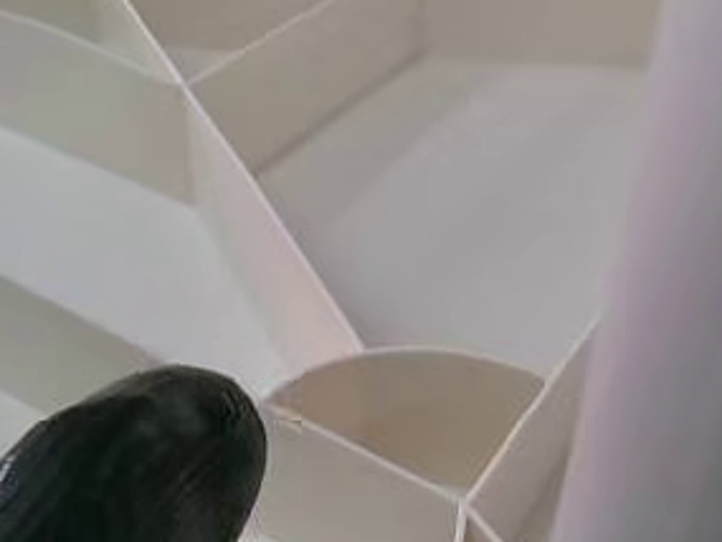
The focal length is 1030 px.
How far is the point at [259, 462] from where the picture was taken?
9.8 cm
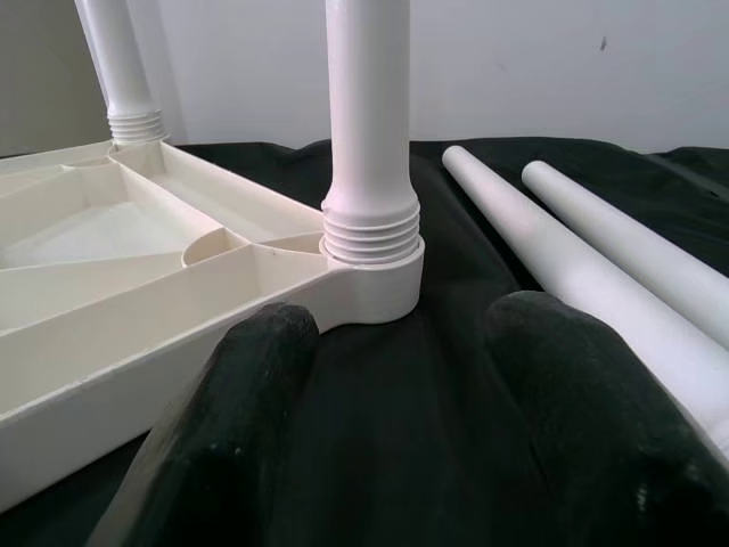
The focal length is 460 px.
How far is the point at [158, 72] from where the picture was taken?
44.8 cm
